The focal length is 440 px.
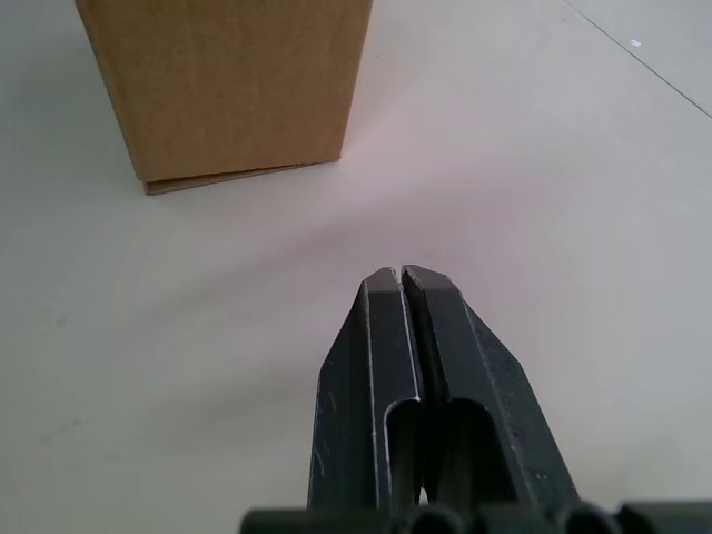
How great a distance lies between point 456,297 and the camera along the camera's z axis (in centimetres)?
7.6

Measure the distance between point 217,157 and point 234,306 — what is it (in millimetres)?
48

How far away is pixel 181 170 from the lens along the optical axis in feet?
0.45

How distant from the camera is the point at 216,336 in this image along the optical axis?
0.395ft

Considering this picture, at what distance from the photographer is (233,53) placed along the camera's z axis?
0.360 feet

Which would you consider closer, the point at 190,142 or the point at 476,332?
the point at 476,332

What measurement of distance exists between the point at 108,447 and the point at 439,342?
3.43 inches

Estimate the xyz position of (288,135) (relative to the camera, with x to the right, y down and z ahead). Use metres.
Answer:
(-0.022, -0.042, 0.140)

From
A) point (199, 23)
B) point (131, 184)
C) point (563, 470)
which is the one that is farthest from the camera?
point (131, 184)

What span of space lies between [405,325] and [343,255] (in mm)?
74

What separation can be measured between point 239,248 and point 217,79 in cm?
5.0

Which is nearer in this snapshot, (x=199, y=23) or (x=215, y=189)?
(x=199, y=23)

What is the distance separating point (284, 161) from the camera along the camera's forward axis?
0.15 meters

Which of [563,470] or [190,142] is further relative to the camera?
[190,142]

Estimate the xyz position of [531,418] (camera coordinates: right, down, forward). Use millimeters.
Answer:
(24, 21, 60)

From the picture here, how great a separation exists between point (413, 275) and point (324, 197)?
7.6 cm

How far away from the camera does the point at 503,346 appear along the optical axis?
6.9 cm

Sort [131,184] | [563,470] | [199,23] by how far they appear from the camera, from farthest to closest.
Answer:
[131,184] > [199,23] > [563,470]

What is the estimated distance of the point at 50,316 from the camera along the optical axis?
11.9cm

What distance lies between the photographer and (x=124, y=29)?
0.315 feet

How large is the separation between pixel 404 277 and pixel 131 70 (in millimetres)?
83

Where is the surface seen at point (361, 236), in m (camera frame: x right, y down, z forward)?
(0.002, -0.010, 0.146)

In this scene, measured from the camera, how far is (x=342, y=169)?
160 millimetres
